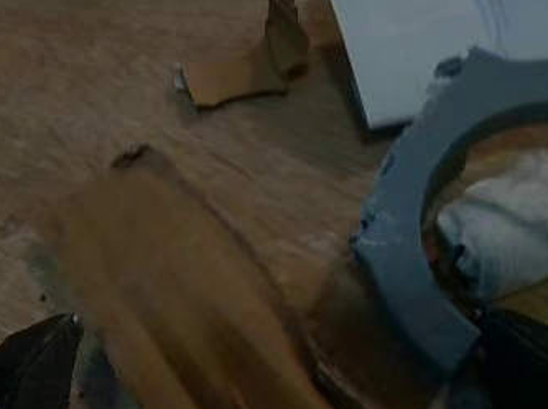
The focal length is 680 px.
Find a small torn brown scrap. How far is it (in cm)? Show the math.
Pixel: (264, 69)
Edges: (201, 106), (299, 22)
Size in pixels = √((299 - 201)² + (106 - 22)²) = 129 px
Real size ≈ 3.0 cm
Distance = focal length × real size / size in pixels = 680 × 3.0 / 129 = 15.8 cm
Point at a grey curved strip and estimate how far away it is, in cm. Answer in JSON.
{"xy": [497, 94], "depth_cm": 11.2}
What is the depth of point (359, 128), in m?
0.14
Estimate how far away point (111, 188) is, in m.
0.15
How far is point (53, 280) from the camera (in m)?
0.14
